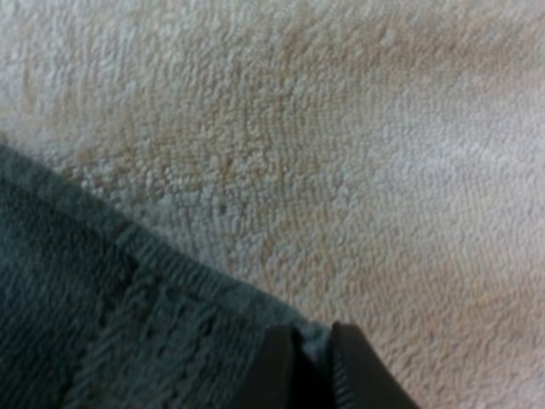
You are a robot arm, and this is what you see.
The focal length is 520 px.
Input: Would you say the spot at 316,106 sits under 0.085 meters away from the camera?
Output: No
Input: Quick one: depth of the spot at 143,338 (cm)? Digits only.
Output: 13.9
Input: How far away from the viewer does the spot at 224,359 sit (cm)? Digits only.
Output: 14.1
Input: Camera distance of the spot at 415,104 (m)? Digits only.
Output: 0.163
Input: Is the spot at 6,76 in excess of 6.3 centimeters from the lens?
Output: Yes
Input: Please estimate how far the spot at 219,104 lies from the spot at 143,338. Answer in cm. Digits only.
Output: 6.8
